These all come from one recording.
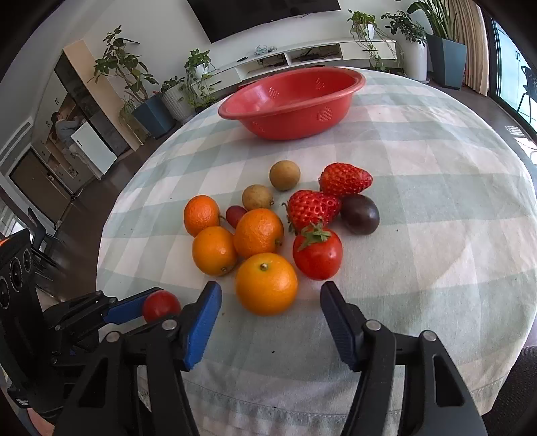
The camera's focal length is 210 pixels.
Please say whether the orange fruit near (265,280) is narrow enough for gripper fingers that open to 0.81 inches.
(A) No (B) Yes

(A)

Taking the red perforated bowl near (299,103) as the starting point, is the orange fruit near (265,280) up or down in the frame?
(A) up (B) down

(B)

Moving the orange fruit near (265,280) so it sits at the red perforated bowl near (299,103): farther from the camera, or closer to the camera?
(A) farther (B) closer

(A)

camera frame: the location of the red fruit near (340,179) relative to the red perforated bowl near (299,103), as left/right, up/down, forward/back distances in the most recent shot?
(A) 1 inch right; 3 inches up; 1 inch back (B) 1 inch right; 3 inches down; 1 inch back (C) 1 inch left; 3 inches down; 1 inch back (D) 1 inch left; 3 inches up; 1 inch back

(B)

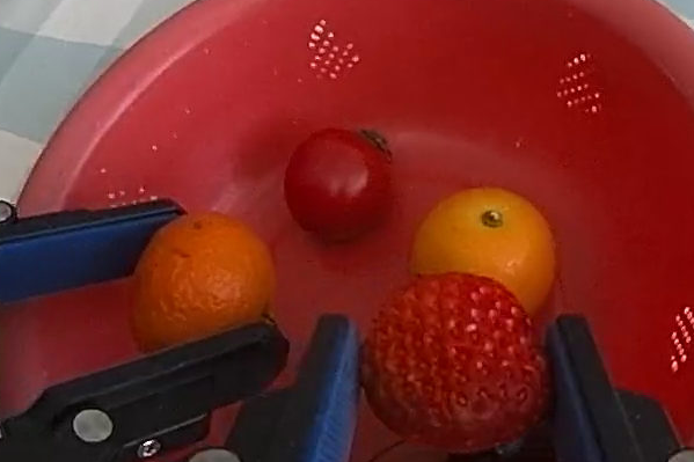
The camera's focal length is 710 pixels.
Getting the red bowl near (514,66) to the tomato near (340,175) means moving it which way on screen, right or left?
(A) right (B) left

(B)

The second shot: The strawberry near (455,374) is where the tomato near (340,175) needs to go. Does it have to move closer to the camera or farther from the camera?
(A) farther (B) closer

(B)

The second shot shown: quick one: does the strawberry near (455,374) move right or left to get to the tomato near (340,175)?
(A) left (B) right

(A)

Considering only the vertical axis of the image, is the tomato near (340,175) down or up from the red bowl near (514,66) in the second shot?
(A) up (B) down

(B)

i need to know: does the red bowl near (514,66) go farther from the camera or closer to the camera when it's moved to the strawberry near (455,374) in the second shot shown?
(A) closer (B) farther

(A)

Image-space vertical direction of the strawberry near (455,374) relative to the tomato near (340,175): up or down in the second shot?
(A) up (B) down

(B)

